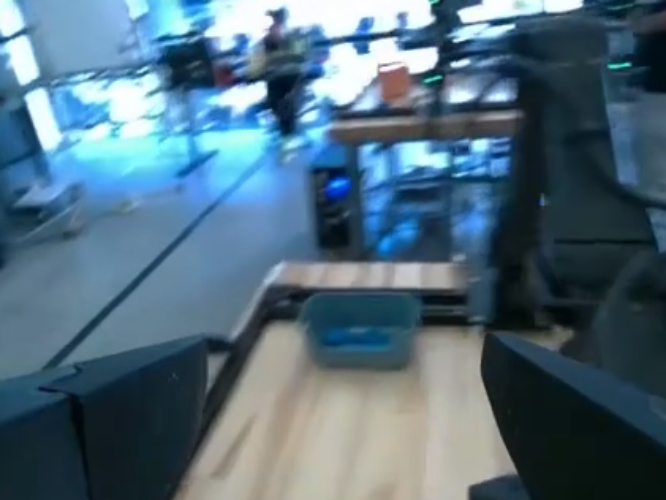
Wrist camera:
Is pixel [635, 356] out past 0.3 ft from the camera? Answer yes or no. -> Yes.
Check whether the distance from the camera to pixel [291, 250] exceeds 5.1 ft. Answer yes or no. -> Yes.
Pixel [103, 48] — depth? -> About 14.4 ft.
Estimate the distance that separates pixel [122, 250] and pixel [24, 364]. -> About 3.9 ft.
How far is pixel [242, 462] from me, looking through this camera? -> About 1.8 ft.
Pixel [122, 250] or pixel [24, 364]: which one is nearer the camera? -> Pixel [24, 364].
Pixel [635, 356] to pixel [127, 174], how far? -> About 16.1 ft.
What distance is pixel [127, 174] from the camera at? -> About 15.2 ft.
